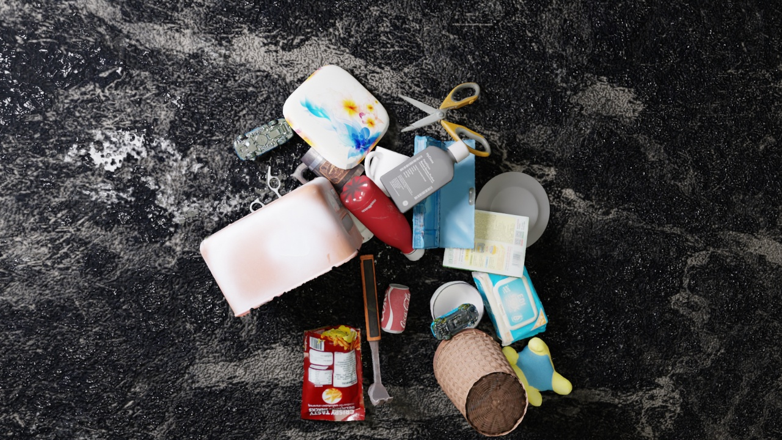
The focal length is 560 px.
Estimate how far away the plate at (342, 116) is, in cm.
111.1
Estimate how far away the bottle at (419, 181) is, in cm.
109.0
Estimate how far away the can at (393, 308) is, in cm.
119.8
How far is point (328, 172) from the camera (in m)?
1.09
